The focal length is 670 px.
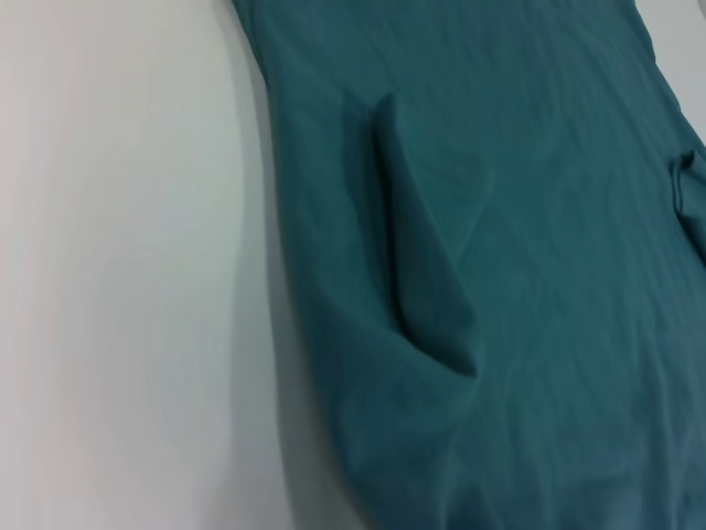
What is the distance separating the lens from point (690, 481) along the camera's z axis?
33.7 cm

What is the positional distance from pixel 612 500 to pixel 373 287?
14.5 cm

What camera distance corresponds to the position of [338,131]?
0.856ft

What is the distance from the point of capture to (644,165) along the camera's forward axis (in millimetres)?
489

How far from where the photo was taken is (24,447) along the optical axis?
0.15 meters

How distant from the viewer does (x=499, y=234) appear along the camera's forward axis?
0.31m

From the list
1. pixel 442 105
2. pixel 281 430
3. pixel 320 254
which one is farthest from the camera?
pixel 442 105

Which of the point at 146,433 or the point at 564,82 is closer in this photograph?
the point at 146,433

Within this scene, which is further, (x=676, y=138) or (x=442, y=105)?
(x=676, y=138)

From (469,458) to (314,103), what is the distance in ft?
0.47

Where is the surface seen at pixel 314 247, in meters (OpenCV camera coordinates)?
(-0.010, -0.007, 0.223)

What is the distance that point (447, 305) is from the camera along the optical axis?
0.23m

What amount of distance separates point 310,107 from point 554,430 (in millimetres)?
162

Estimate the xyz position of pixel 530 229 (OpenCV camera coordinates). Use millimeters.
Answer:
(92, -20, 336)

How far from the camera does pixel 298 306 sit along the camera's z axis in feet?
0.71

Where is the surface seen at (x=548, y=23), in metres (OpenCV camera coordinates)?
(0.145, -0.175, 0.483)

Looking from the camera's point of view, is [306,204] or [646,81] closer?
[306,204]

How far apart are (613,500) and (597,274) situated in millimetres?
127

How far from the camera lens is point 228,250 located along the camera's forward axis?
0.21m

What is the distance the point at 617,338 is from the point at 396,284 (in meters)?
0.16

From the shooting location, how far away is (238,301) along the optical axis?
20.2cm

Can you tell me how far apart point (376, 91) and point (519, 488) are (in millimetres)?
172

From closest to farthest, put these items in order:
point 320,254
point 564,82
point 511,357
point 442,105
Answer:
point 320,254, point 511,357, point 442,105, point 564,82
